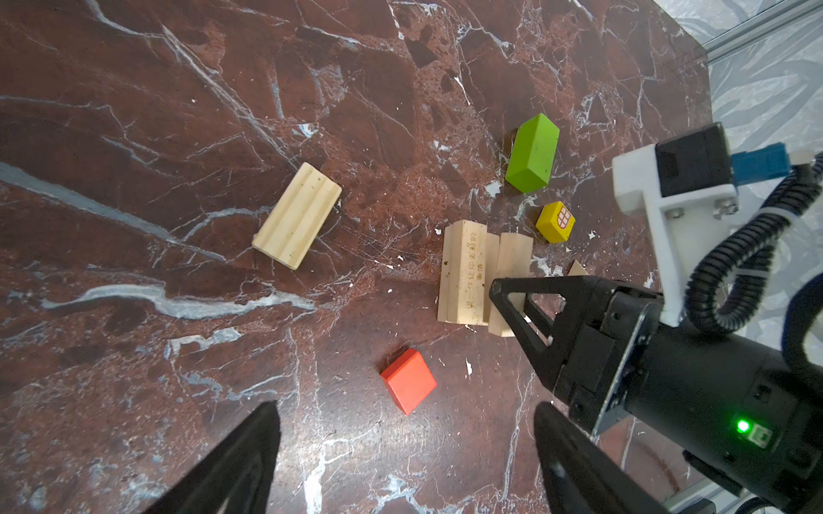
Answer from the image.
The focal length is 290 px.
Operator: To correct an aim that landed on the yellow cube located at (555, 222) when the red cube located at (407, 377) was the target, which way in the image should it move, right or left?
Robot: Left
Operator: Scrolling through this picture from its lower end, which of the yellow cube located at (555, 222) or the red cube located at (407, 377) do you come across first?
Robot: The red cube
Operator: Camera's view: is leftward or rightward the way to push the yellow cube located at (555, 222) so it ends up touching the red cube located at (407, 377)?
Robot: Leftward
